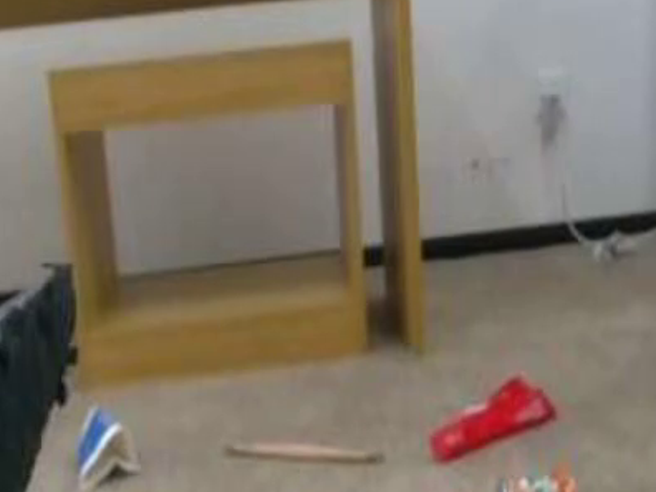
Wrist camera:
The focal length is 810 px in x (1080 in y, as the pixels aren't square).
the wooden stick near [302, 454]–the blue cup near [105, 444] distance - 0.31m
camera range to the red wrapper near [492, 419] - 1.25m
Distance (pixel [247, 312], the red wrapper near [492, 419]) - 0.58m
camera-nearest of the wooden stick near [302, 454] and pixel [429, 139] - the wooden stick near [302, 454]
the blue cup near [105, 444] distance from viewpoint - 1.25m
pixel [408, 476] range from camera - 1.18m
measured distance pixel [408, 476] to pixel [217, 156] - 1.19m
